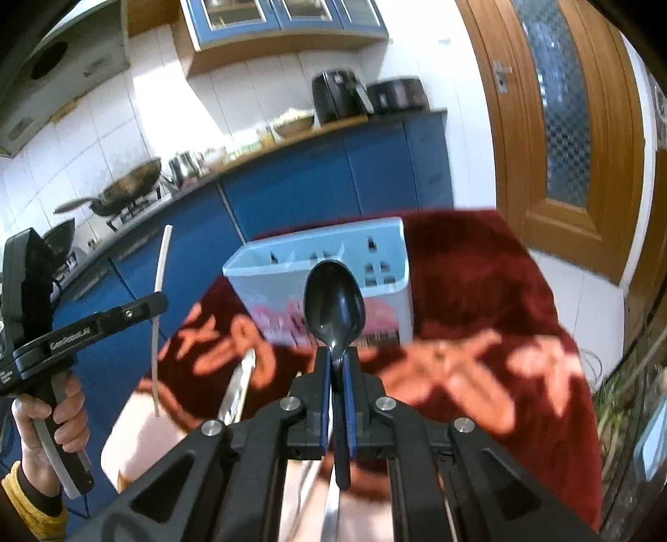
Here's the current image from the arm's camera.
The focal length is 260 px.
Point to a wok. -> (124, 190)
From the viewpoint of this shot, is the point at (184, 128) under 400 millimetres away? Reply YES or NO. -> NO
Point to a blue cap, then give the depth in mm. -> The camera can't see the blue cap from here.
